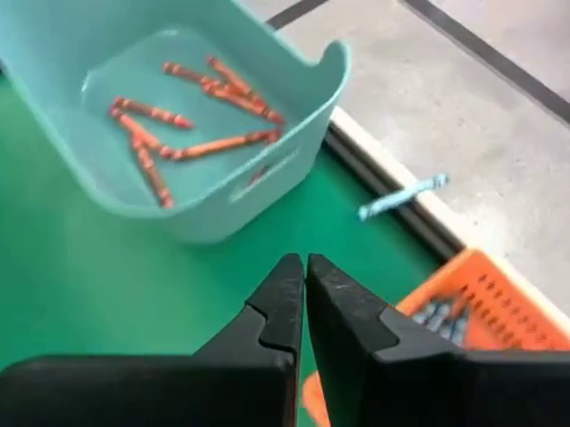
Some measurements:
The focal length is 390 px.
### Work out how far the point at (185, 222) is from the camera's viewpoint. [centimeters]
It's roughly 24.4cm from the lens.

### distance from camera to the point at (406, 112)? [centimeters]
Roughly 136.2cm from the viewpoint.

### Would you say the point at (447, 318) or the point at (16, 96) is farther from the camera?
Farther: the point at (16, 96)

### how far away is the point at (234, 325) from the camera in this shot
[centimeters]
6.8cm from the camera.

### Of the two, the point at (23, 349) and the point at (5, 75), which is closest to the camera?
The point at (23, 349) is the nearer one.

